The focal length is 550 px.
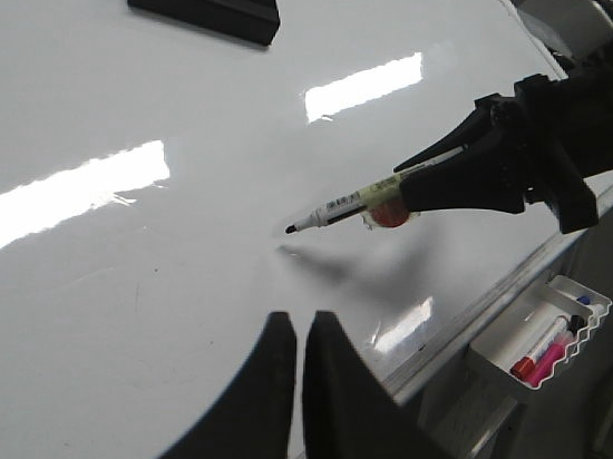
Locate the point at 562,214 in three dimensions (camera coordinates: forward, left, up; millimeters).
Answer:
(283, -130, 8)

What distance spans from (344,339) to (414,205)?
26.1 centimetres

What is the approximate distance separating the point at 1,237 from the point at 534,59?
0.686 meters

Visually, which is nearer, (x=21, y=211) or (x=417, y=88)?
(x=21, y=211)

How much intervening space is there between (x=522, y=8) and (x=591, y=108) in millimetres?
68

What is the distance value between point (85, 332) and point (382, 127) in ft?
1.047

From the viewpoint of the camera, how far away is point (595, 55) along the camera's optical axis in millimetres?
296

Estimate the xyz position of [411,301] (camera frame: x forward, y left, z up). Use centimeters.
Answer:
(43.5, -8.2, -5.6)

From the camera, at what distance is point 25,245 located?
300 millimetres

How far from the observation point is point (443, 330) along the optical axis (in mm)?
439

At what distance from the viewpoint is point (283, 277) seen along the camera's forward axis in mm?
378

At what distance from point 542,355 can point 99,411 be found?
1.772 feet

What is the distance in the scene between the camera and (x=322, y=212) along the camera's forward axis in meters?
0.362

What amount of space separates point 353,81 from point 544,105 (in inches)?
9.09

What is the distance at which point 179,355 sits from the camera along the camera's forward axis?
318 mm

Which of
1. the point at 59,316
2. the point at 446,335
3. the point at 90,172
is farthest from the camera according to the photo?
the point at 446,335

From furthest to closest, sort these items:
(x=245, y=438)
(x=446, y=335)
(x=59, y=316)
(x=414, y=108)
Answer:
1. (x=414, y=108)
2. (x=446, y=335)
3. (x=59, y=316)
4. (x=245, y=438)

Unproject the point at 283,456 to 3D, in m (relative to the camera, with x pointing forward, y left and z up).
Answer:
(0.069, 0.003, -0.027)

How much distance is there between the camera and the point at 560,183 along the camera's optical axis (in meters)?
0.292

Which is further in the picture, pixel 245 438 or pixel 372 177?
pixel 372 177

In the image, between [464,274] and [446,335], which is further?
[464,274]

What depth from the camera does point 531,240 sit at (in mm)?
559

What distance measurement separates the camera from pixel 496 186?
0.328m
